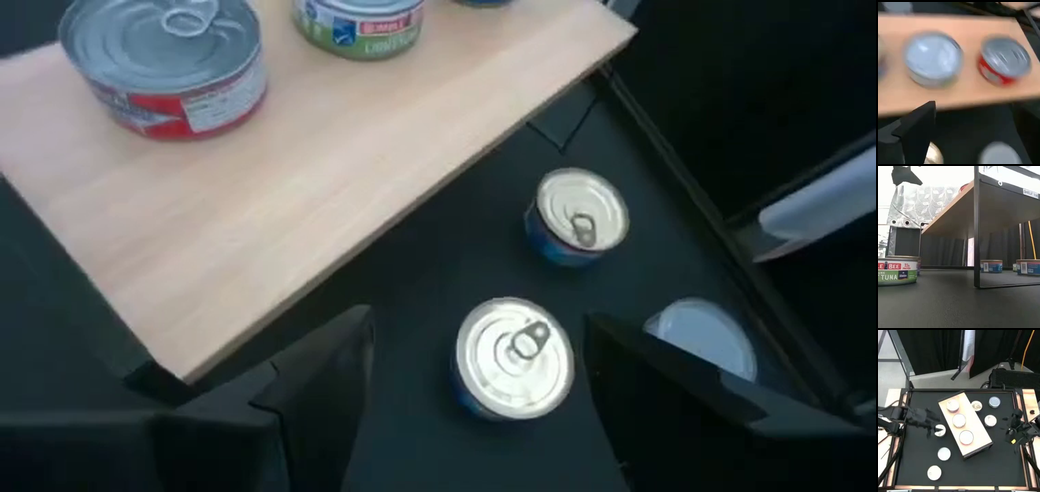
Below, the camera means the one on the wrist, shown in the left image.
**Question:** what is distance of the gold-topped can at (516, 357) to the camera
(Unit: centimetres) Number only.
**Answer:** 31.2

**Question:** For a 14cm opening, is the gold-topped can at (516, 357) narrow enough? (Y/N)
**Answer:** Y

